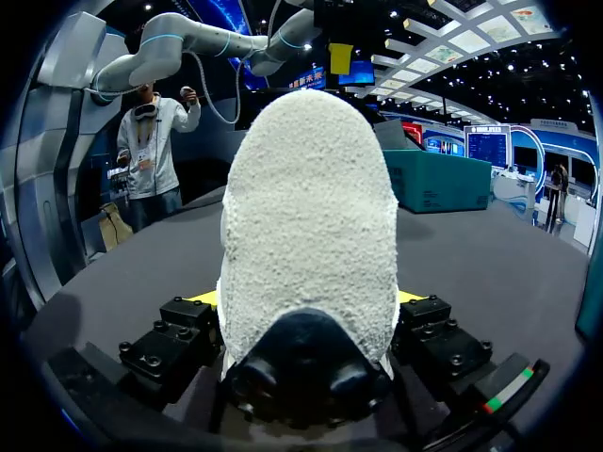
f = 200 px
[request] Camera-to-spot at pixel (399, 153) range?
[reply] 0.45 metres.
[request] Tell me the distance from the camera to the spot at pixel (462, 296).
[reply] 0.14 metres.
[request] Order the spot at pixel (395, 134) and the spot at pixel (192, 134) by distance to the camera: which is closest?
[reply] The spot at pixel (395, 134).
[request] Can you tell how far the spot at pixel (228, 111) is from the camera?
[reply] 2.30 metres.
